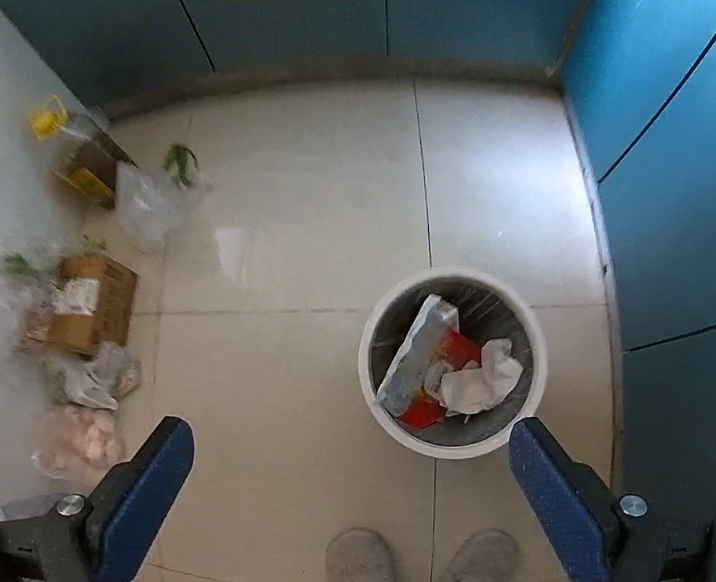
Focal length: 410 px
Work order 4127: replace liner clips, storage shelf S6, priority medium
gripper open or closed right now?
The gripper is open.
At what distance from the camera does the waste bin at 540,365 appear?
around 47.0 centimeters
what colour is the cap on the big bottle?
The cap is yellow.
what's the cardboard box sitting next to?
It's next to some plastic bags on the floor by the wall.
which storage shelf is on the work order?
Shelf S6
